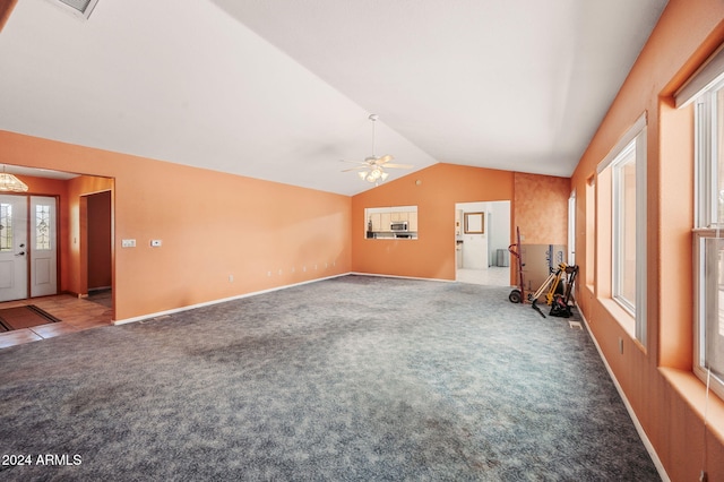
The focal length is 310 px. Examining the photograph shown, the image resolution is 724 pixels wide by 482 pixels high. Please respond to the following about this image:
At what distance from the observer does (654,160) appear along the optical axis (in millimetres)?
1825

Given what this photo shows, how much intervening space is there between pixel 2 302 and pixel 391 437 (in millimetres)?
8249

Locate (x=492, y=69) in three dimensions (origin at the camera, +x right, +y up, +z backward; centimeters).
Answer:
(109, 143, -260)

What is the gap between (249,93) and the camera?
3859 millimetres

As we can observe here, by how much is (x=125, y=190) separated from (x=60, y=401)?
3.27m

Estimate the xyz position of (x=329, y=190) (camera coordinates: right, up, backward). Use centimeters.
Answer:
(-94, 147, -914)

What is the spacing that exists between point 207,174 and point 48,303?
401cm

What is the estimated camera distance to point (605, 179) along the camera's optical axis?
364 cm

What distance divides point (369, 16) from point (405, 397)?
2901 mm

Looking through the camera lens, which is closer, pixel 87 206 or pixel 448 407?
pixel 448 407

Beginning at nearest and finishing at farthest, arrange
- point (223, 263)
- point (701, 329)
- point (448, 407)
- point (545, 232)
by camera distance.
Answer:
1. point (701, 329)
2. point (448, 407)
3. point (223, 263)
4. point (545, 232)

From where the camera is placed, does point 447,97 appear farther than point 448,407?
Yes

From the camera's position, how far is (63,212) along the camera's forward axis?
6.99 metres

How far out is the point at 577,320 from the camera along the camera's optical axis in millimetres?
4719

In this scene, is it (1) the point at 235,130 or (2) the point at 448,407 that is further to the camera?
(1) the point at 235,130

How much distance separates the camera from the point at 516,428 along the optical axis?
2.14 meters

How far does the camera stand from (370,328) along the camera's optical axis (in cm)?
442

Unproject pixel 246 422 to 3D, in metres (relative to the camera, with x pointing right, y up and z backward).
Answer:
(-0.82, -1.29, -2.22)

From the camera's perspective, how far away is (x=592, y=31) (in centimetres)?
189

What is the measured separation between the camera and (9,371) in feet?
10.1

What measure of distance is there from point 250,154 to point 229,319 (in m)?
2.96

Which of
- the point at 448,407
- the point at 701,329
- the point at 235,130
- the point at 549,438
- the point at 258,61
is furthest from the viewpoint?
the point at 235,130

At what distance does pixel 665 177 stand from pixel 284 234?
23.0ft
